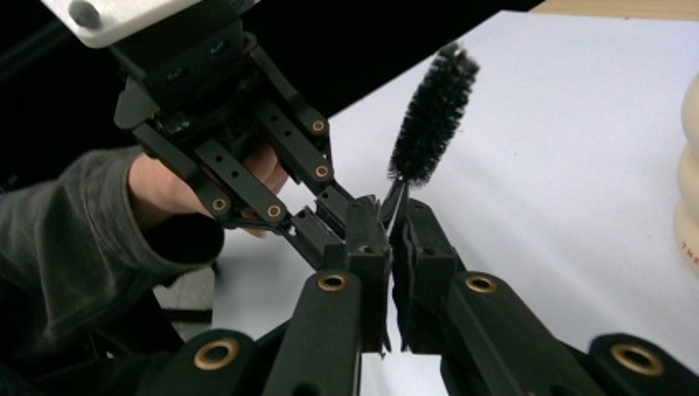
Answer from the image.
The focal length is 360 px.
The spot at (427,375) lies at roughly 20.1 centimeters from the camera.
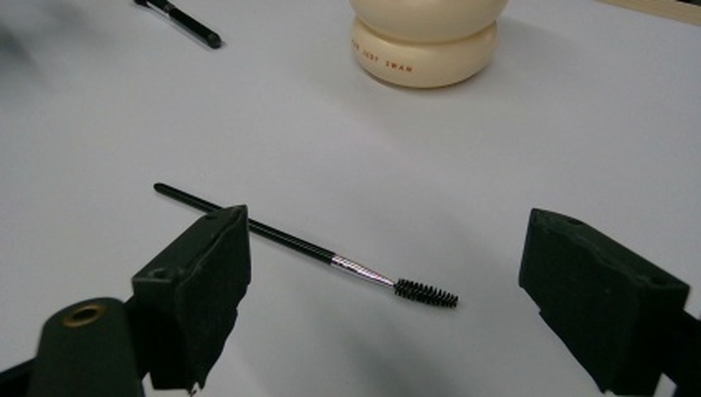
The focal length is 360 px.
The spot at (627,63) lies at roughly 25.2 centimeters from the camera.
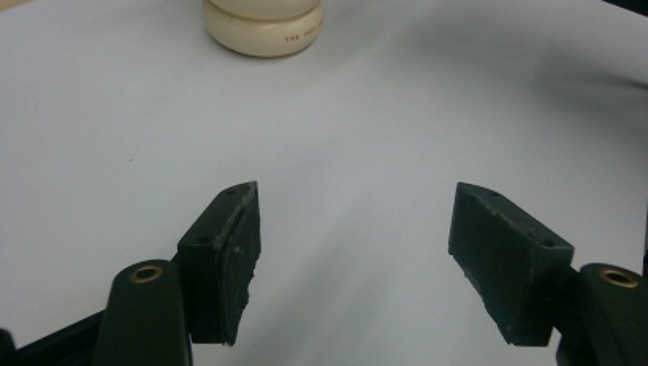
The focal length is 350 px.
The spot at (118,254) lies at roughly 18.2 centimeters from the camera.
